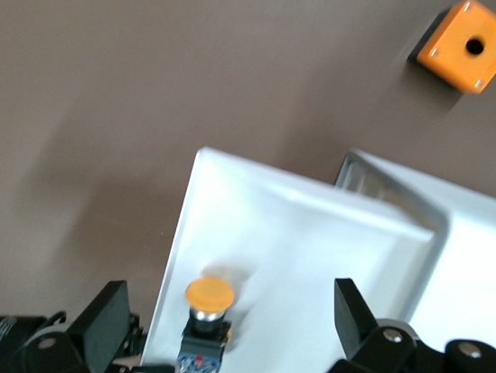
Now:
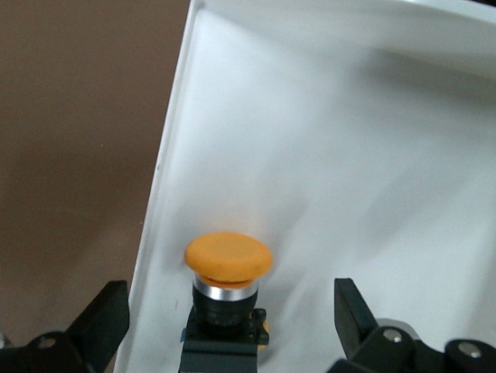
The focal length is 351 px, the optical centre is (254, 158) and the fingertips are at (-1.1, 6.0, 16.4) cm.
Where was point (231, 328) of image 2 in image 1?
[208, 333]
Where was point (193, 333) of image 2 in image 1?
[188, 333]
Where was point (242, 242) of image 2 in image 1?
[218, 287]
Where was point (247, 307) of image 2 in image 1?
[217, 323]
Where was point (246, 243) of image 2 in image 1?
[220, 288]
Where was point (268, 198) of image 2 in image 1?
[236, 262]
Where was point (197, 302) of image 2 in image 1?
[191, 317]
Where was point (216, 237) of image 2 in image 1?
[204, 283]
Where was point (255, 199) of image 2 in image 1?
[228, 262]
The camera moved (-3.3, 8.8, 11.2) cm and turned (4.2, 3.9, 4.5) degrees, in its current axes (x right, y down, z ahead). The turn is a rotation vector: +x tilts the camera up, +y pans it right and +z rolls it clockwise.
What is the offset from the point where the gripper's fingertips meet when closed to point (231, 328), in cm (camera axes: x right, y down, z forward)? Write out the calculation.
Same point in image 1: (208, 333)
Lens distortion: small
Without the rotation = (208, 333) rotated by (-4.2, -3.9, -4.5) degrees = (197, 373)
Shift in y = 373 - 328 = 45 px
Pixels from centre = 373 - 158 = 215 px
Depth = (focal length * move down - pixels from centre * move ahead) / shift = (351 * 8.8 - 215 * 11.2) / 45 = (3088.8 - 2408) / 45 = 680.8 / 45 = 15.1 cm
Right of the camera = (x - centre x) * depth / focal length = (231 - 254) * 15.1 / 351 = -1.0 cm
Down from the camera = (y - centre y) * depth / focal length = (328 - 158) * 15.1 / 351 = 7.3 cm
From the fingertips = (right, down, depth) - fingertips = (-1.0, 7.3, 15.1) - (-1.1, 6.0, 16.4) = (0.1, 1.3, -1.3) cm
If I closed now, would that point be between the fingertips? maybe
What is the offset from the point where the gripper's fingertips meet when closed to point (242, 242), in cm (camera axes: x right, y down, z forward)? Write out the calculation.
Same point in image 1: (218, 287)
Lens distortion: small
Without the rotation = (218, 287) rotated by (-4.2, -3.9, -4.5) degrees = (204, 322)
Shift in y = 322 - 242 = 80 px
Pixels from centre = 322 - 158 = 164 px
Depth = (focal length * move down - pixels from centre * move ahead) / shift = (351 * 8.8 - 164 * 11.2) / 80 = (3088.8 - 1836.8) / 80 = 1252 / 80 = 15.7 cm
Right of the camera = (x - centre x) * depth / focal length = (242 - 254) * 15.7 / 351 = -0.5 cm
Down from the camera = (y - centre y) * depth / focal length = (242 - 158) * 15.7 / 351 = 3.8 cm
From the fingertips = (right, down, depth) - fingertips = (-0.5, 3.8, 15.7) - (-1.1, 6.0, 16.4) = (0.6, -2.2, -0.7) cm
If I closed now, would that point be between the fingertips? no
